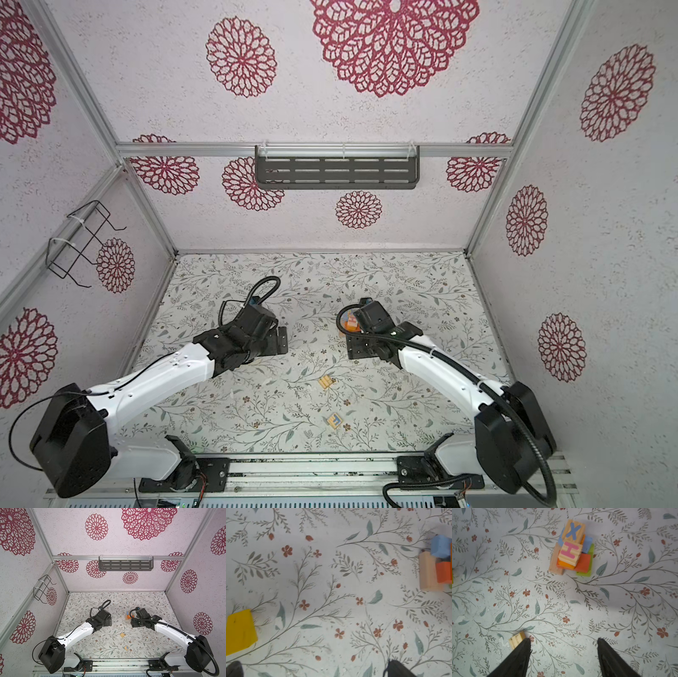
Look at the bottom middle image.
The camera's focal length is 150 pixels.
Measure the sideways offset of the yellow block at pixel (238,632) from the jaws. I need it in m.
0.088 left
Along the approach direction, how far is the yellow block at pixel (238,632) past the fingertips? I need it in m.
0.073
